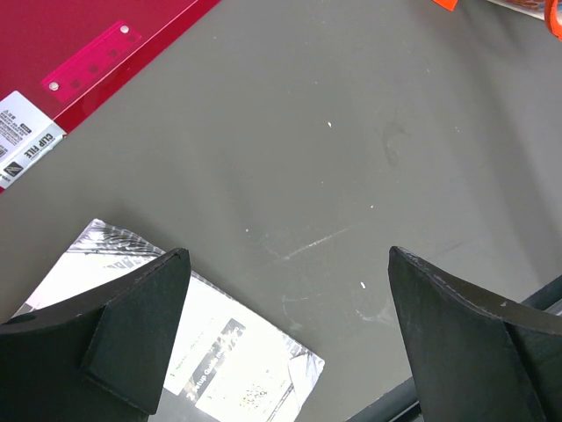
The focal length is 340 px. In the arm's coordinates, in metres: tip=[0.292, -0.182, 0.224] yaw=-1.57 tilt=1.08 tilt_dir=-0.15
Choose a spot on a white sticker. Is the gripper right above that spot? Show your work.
White sticker: pixel (30, 134)
Where the gripper would land: (232, 268)
Gap right in the image ≈ -0.183 m
Gap up in the image ≈ 0.113 m
Image right, in the arm's axes = (cos(yaw), sin(yaw)) = (cos(-1.57), sin(-1.57)) = (0.001, -1.000)
Image up, in the arm's axes = (-sin(yaw), cos(yaw)) = (1.000, 0.001)
Move = gap right · image right + gap up · image up = -0.183 · (0.001, -1.000) + 0.113 · (1.000, 0.001) = (0.113, 0.183) m
New position = tip + move = (0.292, -0.182) + (0.113, 0.183) = (0.405, 0.001) m
Length of the move = √(0.113² + 0.183²) = 0.215 m
Lined up (within 0.02 m)? 0.215 ≥ 0.02, so no
